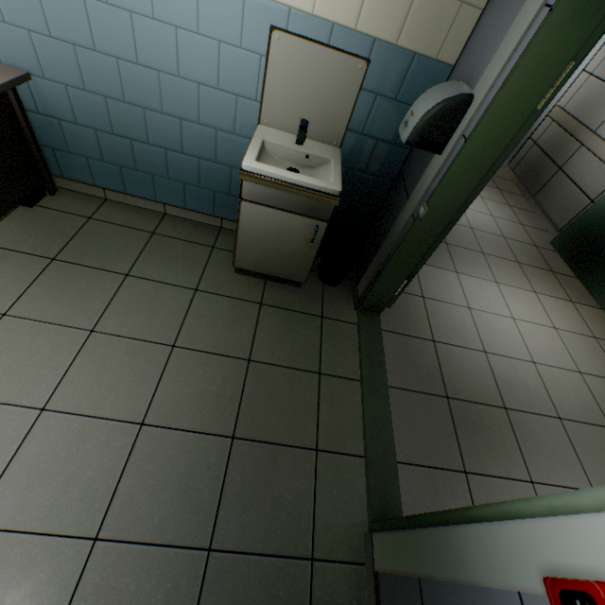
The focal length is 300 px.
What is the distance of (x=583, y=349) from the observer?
9.96ft

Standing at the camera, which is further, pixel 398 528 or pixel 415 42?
pixel 415 42

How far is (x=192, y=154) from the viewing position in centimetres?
232

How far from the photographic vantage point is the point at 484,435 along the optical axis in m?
2.16

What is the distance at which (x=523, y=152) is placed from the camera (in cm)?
542

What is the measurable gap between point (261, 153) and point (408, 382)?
190 centimetres

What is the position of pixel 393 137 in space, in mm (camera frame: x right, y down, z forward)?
(640, -1158, 2123)

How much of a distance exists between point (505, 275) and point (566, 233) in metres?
1.42

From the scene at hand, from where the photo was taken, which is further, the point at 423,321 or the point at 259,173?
the point at 423,321

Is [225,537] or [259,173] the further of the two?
[259,173]

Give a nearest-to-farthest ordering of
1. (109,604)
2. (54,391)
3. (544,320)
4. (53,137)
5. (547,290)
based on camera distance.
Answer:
(109,604) < (54,391) < (53,137) < (544,320) < (547,290)

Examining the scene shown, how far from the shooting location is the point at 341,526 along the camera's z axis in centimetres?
161

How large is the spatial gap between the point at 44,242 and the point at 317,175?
205 centimetres

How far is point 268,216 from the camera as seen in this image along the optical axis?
2014 millimetres

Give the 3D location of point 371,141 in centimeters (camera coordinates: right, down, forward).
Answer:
(49, -115, 215)

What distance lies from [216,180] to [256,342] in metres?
1.37

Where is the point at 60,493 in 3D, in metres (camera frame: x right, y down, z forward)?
(-1.13, 0.89, 1.41)

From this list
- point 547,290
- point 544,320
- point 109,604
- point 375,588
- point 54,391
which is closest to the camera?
point 109,604

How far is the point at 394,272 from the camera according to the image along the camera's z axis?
221 centimetres

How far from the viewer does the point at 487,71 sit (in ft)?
4.66

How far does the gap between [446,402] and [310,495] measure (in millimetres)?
1227

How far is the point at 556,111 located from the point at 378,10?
509 cm

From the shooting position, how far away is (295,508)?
1605mm
